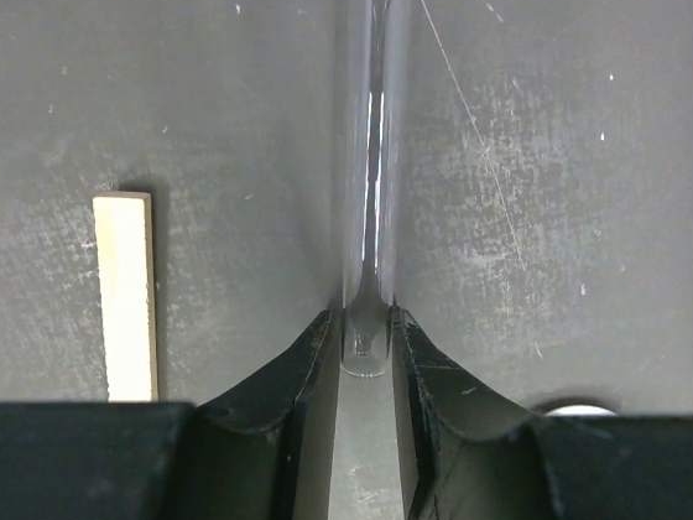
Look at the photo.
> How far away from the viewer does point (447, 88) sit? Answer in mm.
about 133 mm
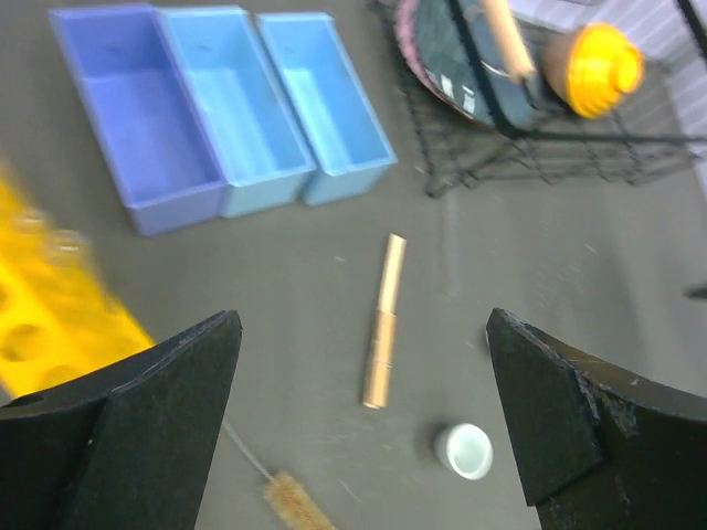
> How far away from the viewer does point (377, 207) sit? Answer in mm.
about 474 mm
